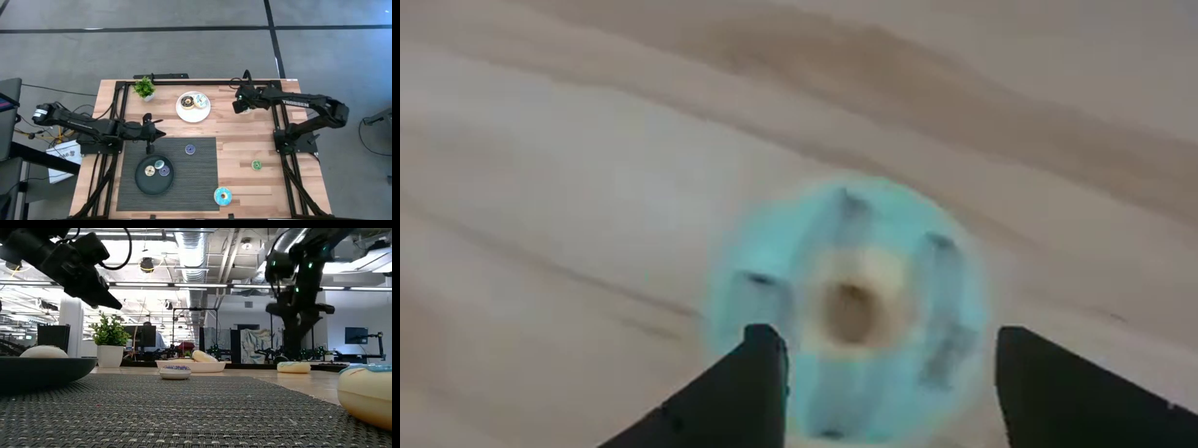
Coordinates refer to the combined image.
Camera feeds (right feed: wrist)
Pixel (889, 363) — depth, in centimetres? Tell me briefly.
Pixel (889, 363) sits 17.1 cm from the camera.

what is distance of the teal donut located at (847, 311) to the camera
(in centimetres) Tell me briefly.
The depth of the teal donut located at (847, 311) is 17.3 cm.

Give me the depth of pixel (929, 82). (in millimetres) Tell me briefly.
The distance between the lens and pixel (929, 82) is 213 mm.

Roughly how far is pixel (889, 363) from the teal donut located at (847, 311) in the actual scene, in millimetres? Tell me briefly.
The teal donut located at (847, 311) lies at a distance from pixel (889, 363) of about 18 mm.

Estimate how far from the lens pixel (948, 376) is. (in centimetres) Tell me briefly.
The z-distance from the camera to pixel (948, 376) is 17.1 cm.

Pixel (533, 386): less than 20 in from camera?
Yes

